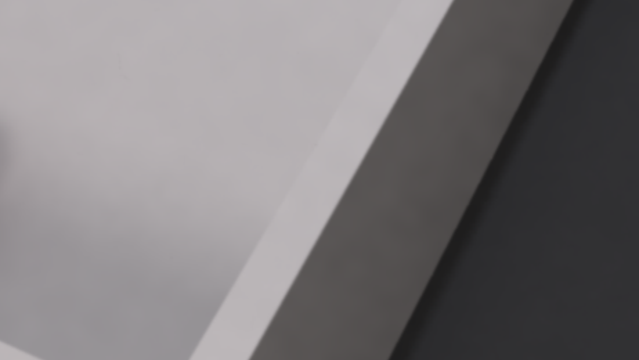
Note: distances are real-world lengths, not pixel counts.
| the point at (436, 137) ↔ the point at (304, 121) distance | 100 mm. |
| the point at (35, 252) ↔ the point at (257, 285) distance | 170 mm. |
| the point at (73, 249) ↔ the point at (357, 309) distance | 128 mm. |
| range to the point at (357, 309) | 438 mm. |
